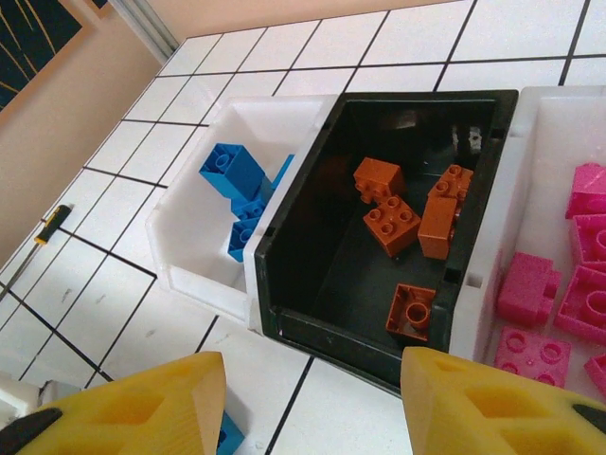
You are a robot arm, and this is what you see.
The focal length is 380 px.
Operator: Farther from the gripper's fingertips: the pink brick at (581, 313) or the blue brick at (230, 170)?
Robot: The blue brick.
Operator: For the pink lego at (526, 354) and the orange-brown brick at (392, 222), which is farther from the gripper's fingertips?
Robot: The orange-brown brick.
